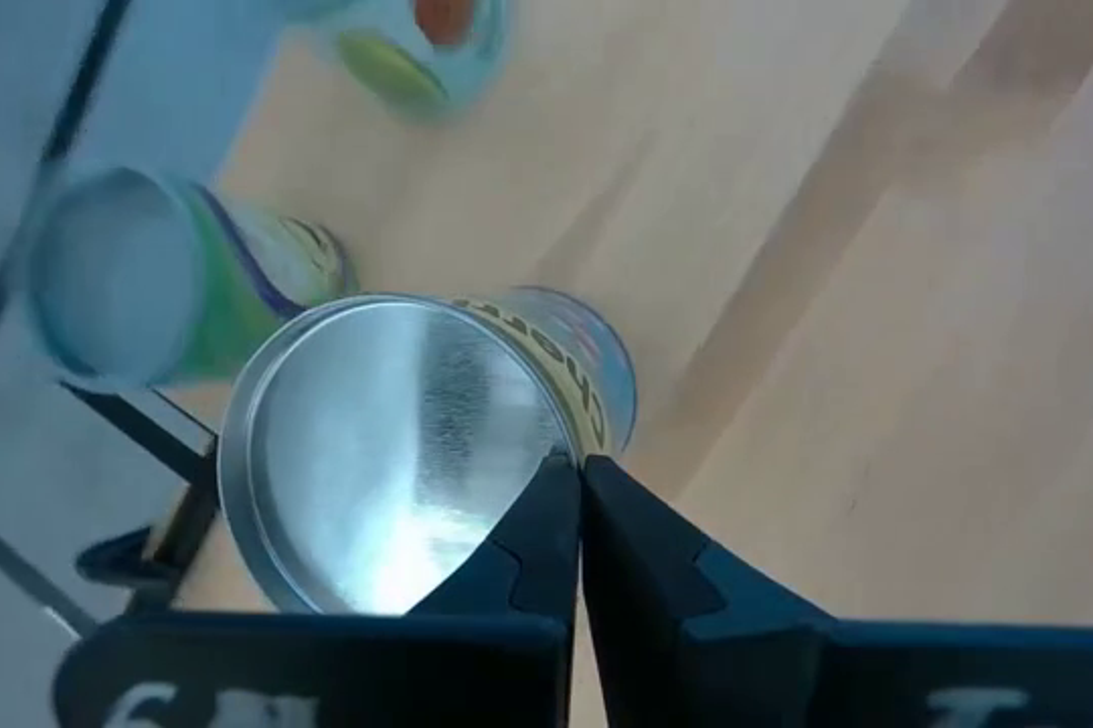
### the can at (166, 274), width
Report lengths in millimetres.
Somewhere near 54 mm.

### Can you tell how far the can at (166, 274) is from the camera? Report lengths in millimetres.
177 mm from the camera.

